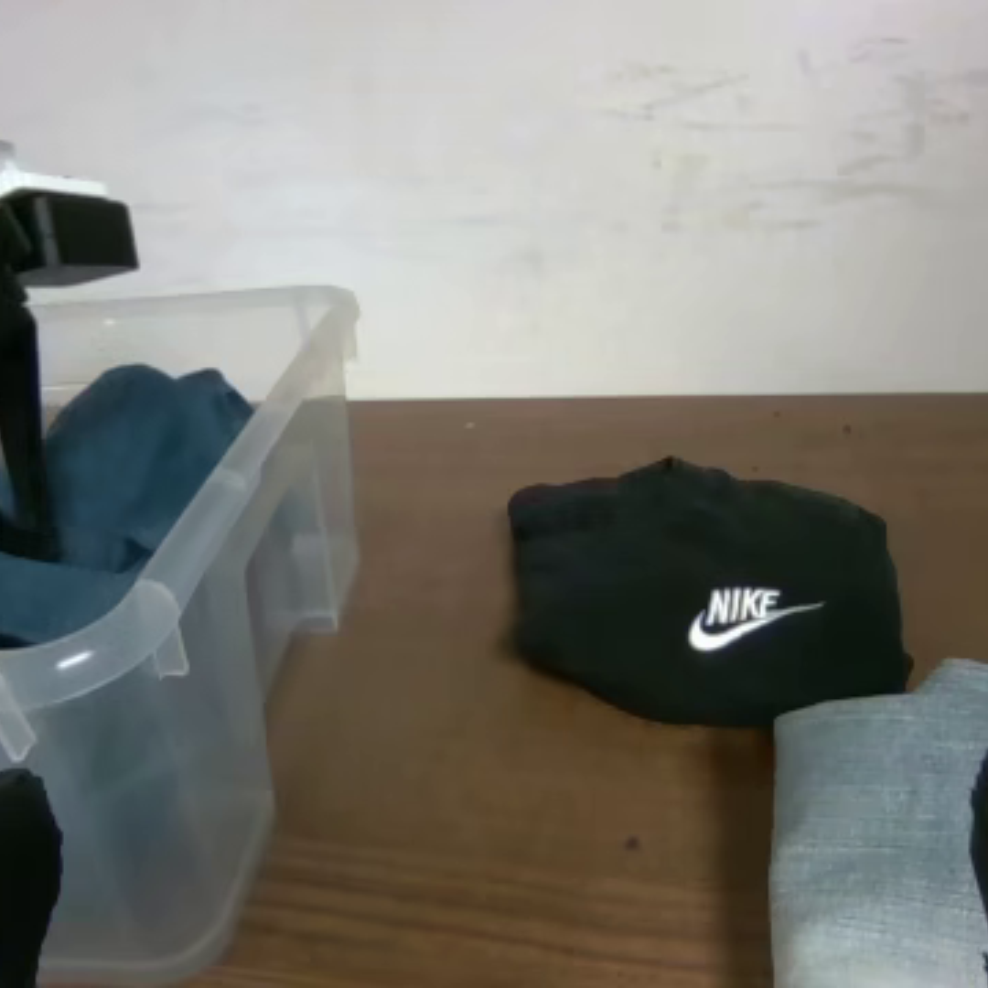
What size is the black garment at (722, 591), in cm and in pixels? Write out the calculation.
Physical span ≈ 15.4 cm
Opposite edges: (521, 600), (896, 584)
Span in the image = √((896 − 521)² + (600 − 584)²) = 375 px
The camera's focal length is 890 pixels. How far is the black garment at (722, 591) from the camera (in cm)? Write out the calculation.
Depth = focal length × physical span / span in the image = 890 × 15.4 / 375 = 36.5 cm
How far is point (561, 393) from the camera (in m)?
0.619
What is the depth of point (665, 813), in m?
0.308
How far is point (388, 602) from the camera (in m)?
0.430
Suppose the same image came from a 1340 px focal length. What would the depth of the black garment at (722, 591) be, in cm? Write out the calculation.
Depth = focal length × physical span / span in the image = 1340 × 15.4 / 375 = 55.0 cm
